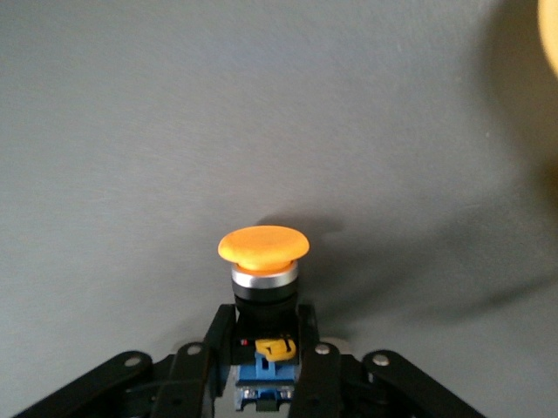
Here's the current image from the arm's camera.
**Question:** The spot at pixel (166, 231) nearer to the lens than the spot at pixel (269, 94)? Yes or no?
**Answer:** No.

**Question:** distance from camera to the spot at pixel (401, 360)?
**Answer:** 10.8 centimeters.

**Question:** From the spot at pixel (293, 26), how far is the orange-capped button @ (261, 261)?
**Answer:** 9.8 centimeters.

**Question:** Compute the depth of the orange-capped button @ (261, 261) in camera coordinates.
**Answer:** 13.5 centimeters.

